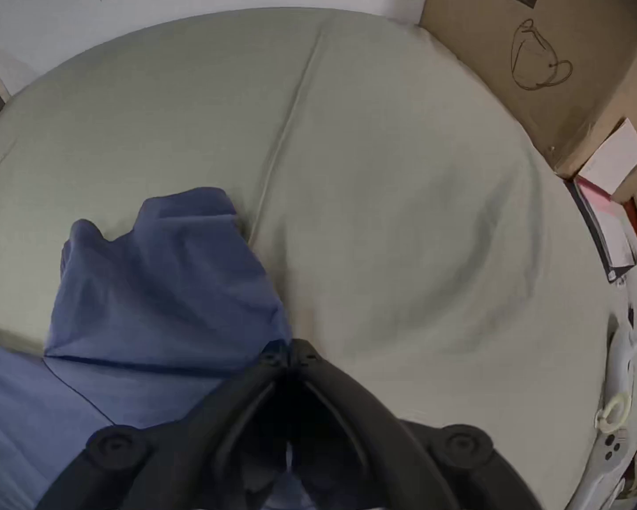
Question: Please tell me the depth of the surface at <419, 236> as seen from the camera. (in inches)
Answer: roughly 6.3 in

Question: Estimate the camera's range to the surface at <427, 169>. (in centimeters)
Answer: roughly 18.9 cm

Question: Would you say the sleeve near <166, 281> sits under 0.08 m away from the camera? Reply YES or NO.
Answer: NO

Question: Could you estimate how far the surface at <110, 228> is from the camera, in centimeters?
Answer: roughly 13.5 cm

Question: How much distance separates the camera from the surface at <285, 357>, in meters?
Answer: roughly 0.094 m

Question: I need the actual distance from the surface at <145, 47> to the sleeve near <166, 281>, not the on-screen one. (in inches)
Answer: roughly 20.0 in

